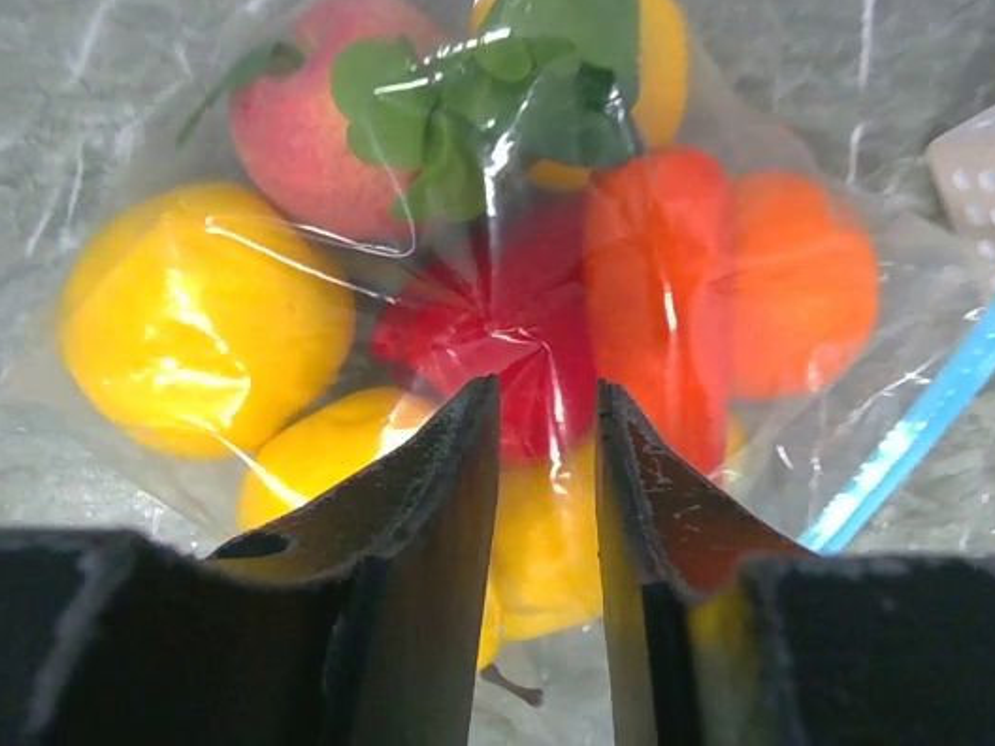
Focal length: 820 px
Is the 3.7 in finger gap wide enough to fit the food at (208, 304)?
yes
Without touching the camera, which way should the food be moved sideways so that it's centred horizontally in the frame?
right
